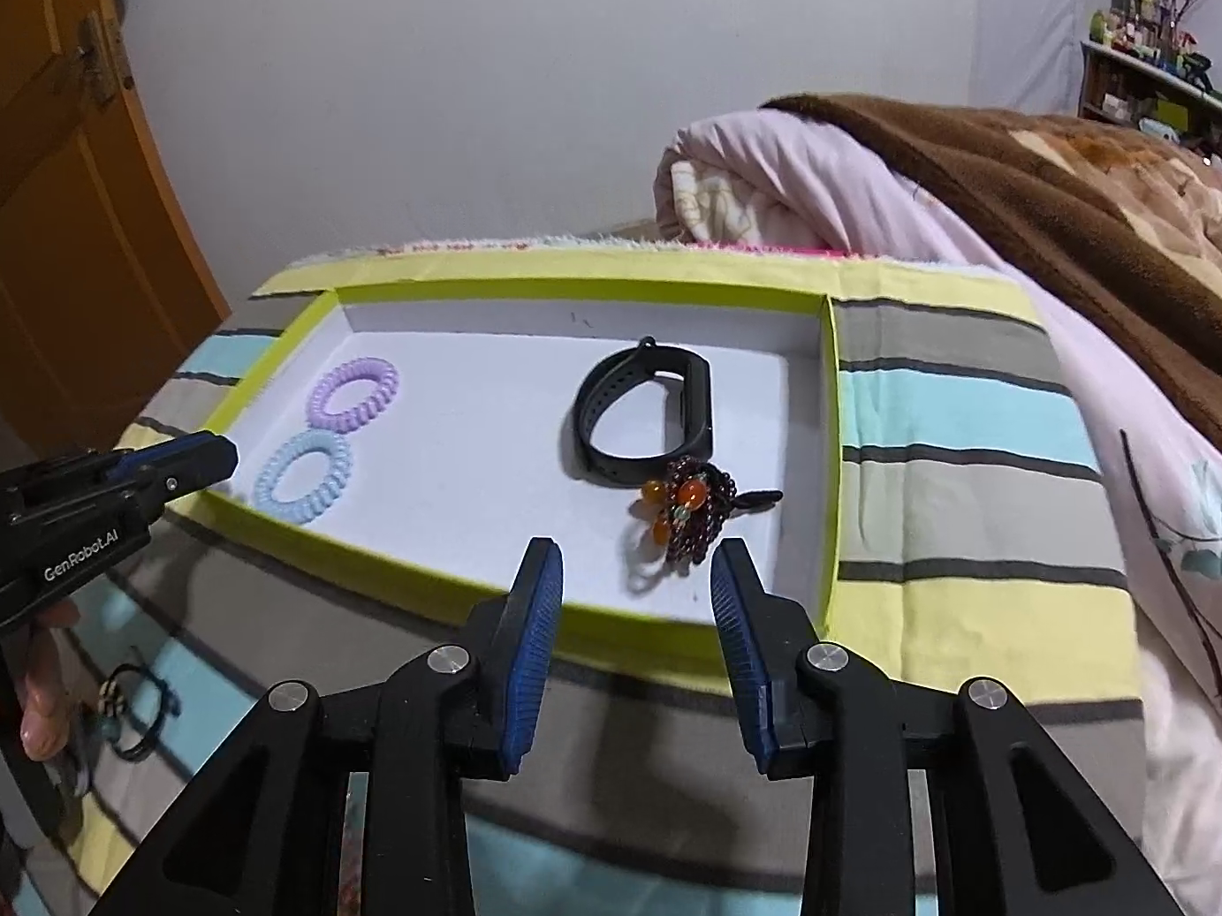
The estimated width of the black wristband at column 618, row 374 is 5.3 cm.
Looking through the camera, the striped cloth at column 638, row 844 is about 11.5 cm away.
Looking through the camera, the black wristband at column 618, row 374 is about 22.5 cm away.
